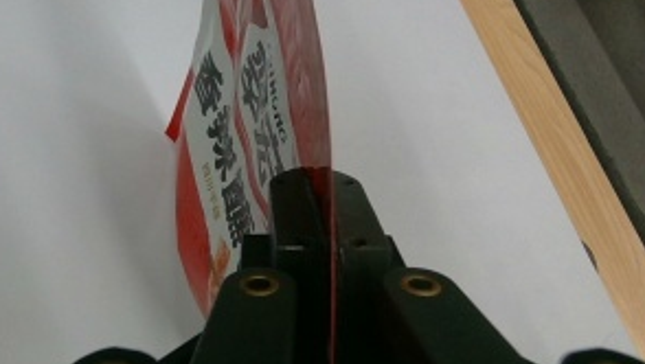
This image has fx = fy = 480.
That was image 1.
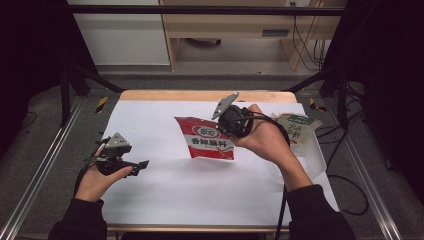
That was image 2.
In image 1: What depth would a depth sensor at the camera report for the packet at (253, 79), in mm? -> 136 mm
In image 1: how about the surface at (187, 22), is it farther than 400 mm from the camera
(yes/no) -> No
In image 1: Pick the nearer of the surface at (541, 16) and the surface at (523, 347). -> The surface at (523, 347)
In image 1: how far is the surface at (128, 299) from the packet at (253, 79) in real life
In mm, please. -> 180 mm
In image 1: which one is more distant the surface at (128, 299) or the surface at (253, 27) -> The surface at (128, 299)
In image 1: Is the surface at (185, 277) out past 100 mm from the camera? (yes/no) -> Yes
